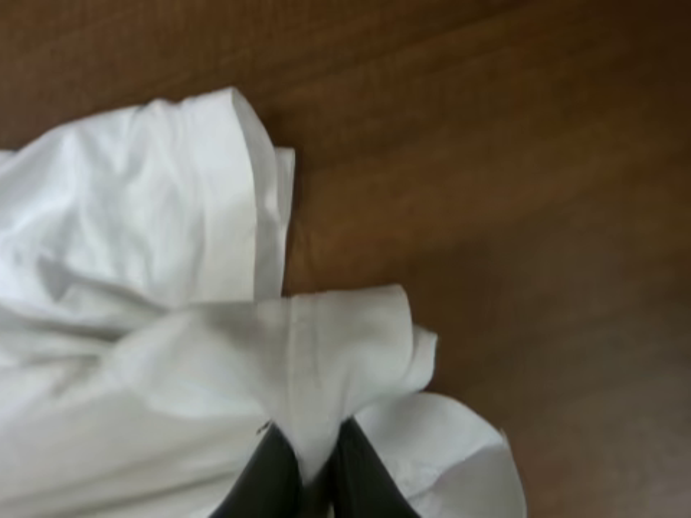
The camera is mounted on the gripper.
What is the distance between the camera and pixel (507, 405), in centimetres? About 20 cm
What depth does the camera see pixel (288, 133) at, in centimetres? About 22 cm
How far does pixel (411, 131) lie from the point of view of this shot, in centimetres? About 21 cm
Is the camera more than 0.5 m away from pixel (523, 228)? No
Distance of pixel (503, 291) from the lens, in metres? About 0.21 m
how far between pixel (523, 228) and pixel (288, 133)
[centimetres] About 11 cm
